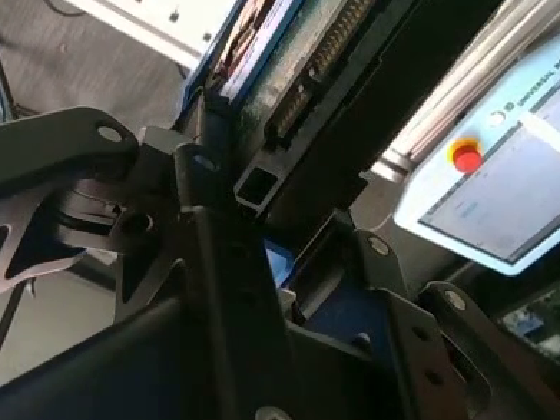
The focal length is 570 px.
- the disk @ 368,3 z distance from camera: 0.111 m.
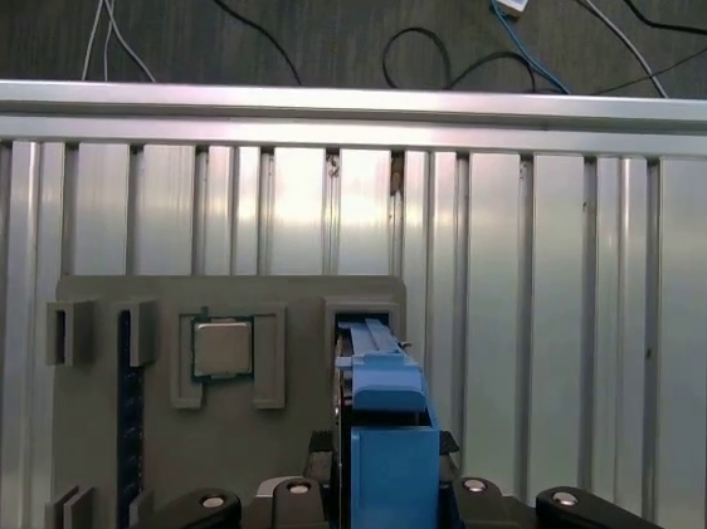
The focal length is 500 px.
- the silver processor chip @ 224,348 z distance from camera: 0.282 m.
